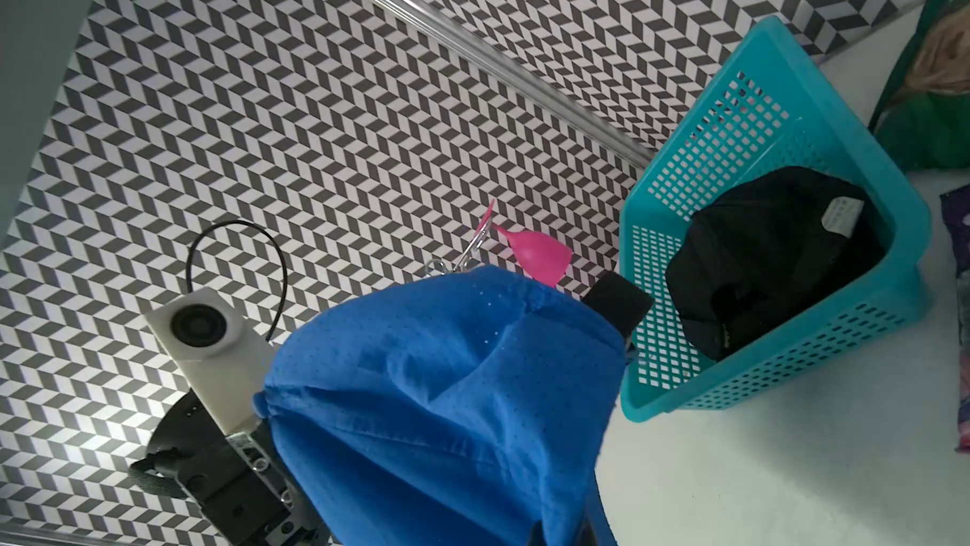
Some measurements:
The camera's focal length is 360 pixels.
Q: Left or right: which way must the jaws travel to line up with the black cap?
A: right
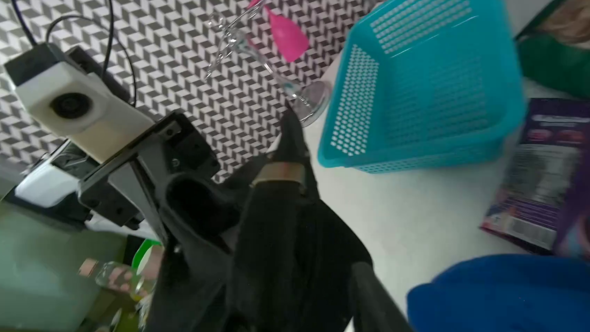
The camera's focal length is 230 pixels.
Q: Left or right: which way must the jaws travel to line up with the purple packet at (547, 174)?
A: right
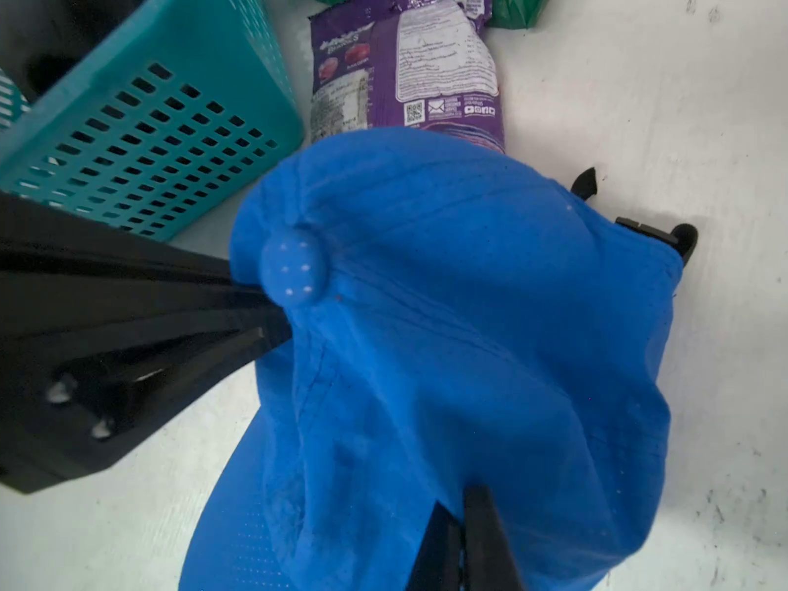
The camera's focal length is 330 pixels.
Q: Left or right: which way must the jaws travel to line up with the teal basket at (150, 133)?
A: left
